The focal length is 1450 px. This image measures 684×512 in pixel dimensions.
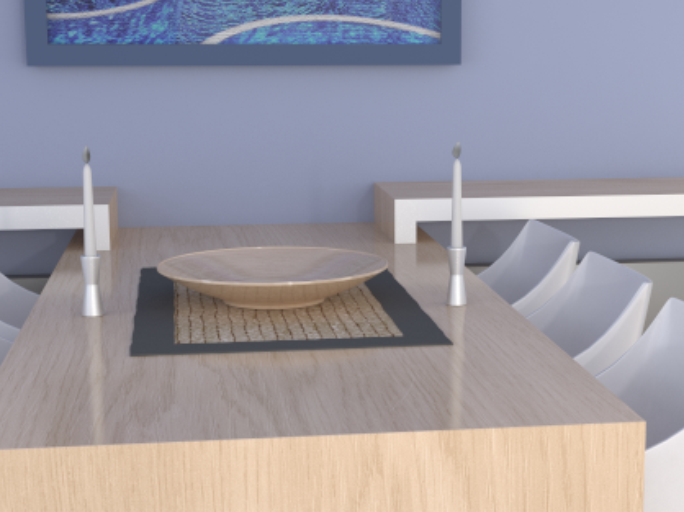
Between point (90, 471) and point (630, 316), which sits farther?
point (630, 316)

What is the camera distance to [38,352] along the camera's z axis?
2674mm

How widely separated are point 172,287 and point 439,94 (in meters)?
1.39

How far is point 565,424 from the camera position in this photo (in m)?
2.14

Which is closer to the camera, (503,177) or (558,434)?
(558,434)

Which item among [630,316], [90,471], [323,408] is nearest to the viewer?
[90,471]

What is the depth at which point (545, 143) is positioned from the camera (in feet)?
14.6

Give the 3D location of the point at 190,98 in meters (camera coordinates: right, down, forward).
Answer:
(-0.44, -0.46, 4.33)

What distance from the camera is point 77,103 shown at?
4297 mm

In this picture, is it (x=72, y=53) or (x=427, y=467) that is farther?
(x=72, y=53)

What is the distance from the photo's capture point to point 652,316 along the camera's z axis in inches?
177

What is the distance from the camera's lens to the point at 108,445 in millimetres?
2072

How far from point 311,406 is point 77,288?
3.97ft

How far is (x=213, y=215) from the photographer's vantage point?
14.4 ft

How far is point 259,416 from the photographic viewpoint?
2212mm

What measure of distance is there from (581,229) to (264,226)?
39.1 inches

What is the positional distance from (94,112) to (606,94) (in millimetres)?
1545

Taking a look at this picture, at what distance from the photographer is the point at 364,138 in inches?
173

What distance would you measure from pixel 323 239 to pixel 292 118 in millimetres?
477

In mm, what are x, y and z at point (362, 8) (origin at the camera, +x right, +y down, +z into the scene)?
(61, -721, 4267)

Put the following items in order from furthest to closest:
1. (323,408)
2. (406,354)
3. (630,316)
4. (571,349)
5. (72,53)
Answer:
(72,53) > (571,349) > (630,316) > (406,354) > (323,408)

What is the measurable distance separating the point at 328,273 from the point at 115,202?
1186 millimetres

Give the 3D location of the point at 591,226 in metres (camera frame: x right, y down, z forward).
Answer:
(0.78, -0.09, 4.51)
